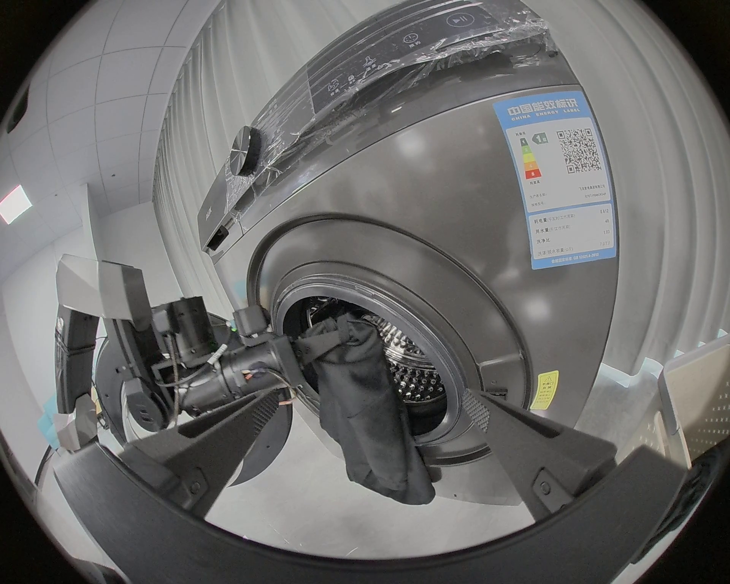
So how far is the spot at (326, 192) from the spot at (338, 197) (millimetres)? -> The actual distance between the spot at (326, 192) and the spot at (338, 197) is close to 14 mm.
Depth estimate for the spot at (375, 135), please. Answer in millimetres. -> The spot at (375, 135) lies at roughly 120 mm from the camera.
Please give distance of the spot at (333, 364) from the spot at (296, 203). Answer in millimetres. -> The straight-line distance between the spot at (333, 364) and the spot at (296, 203) is 191 mm.
